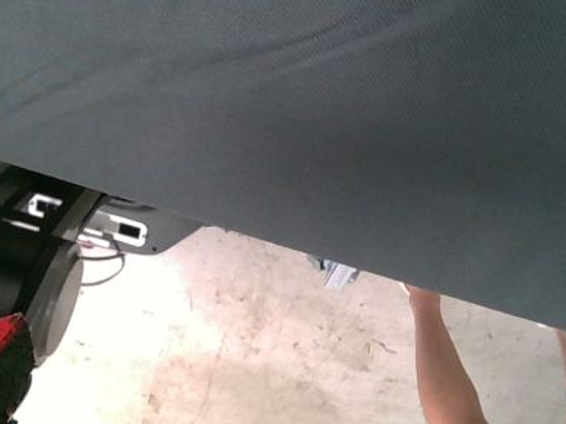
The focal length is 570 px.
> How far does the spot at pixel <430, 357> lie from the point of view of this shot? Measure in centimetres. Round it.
Roughly 105 centimetres.
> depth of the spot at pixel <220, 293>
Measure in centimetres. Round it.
Roughly 151 centimetres.
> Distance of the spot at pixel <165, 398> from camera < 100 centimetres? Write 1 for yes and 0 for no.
0
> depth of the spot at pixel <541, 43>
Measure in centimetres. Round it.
Roughly 17 centimetres.
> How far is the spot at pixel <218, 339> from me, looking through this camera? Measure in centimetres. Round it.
Roughly 164 centimetres.
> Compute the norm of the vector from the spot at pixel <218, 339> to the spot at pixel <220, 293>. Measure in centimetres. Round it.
Roughly 20 centimetres.
